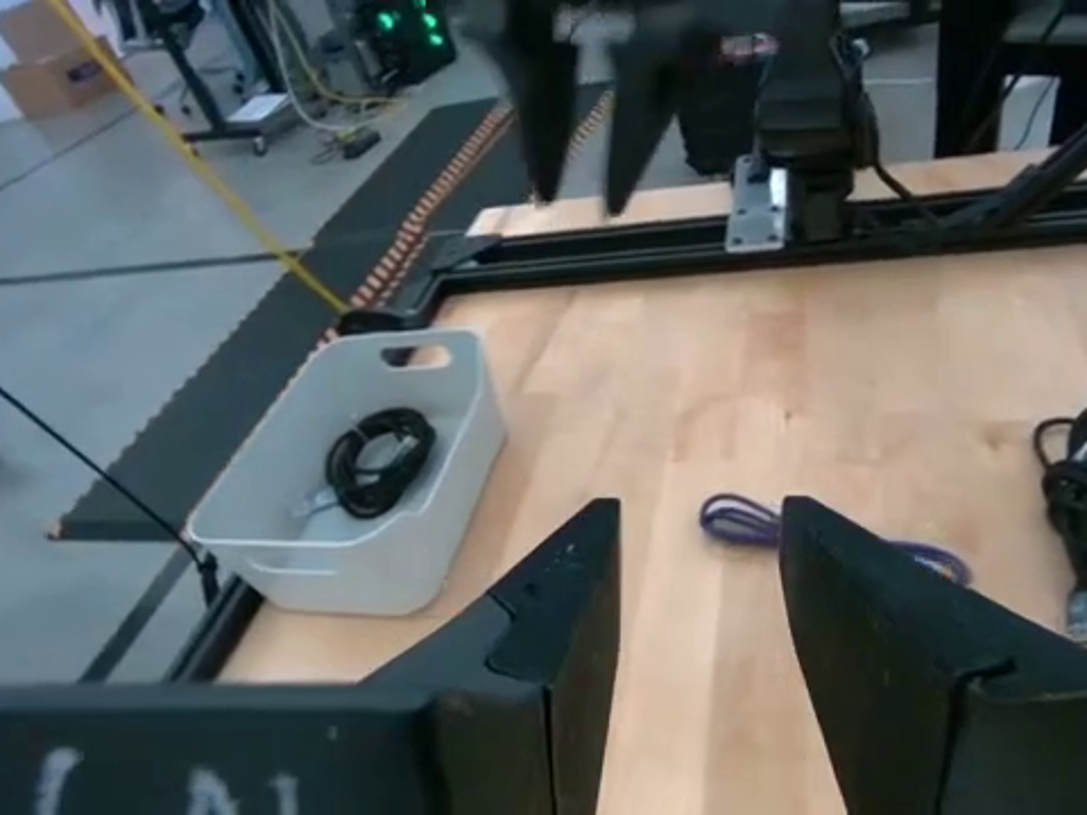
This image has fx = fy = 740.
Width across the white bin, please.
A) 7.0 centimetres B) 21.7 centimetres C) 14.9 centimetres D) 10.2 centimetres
B) 21.7 centimetres
